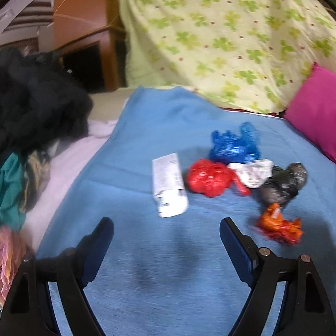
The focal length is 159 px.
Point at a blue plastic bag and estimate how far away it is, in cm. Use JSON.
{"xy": [235, 143], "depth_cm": 26.3}
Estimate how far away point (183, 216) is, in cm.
22.7
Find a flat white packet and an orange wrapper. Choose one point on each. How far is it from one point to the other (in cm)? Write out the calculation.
Flat white packet: pixel (170, 184), depth ≈ 23.4 cm
Orange wrapper: pixel (279, 227), depth ≈ 17.3 cm
Offset across the image ≈ 16.6 cm
Depth offset = 23.4 − 17.3 = 6.1 cm
Total distance = √(offset across the image² + depth offset²) = √(16.6² + 6.1²) = 17.7 cm
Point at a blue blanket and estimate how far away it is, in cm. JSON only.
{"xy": [140, 258], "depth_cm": 18.2}
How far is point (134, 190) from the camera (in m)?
0.269
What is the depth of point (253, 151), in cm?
26.9
